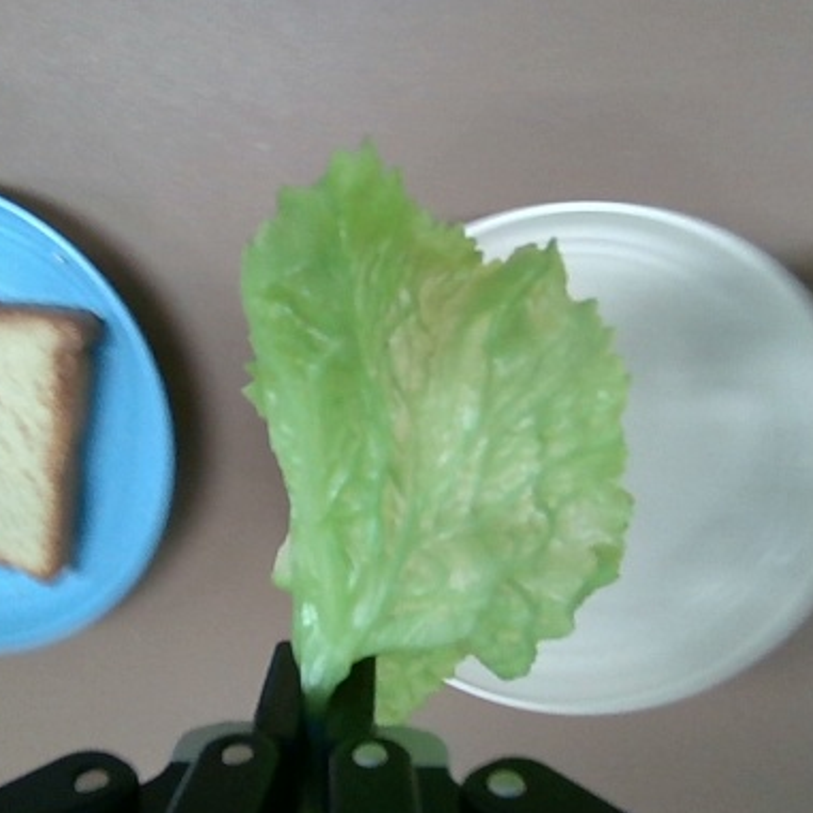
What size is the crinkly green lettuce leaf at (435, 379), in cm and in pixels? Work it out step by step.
True size ≈ 8.5 cm
Edge pixels: (408, 195), (478, 659)
Apparent size = √((478 − 408)² + (659 − 195)²) = 469 px
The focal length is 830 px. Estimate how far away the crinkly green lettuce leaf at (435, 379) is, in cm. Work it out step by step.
Depth = focal length × true size ÷ apparent size = 830 × 8.5 ÷ 469 = 15.0 cm
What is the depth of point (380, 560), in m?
0.14
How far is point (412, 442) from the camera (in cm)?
14.1
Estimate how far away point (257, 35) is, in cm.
29.8
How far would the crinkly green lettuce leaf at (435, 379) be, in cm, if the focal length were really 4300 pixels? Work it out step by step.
Depth = focal length × true size ÷ apparent size = 4300 × 8.5 ÷ 469 = 77.9 cm
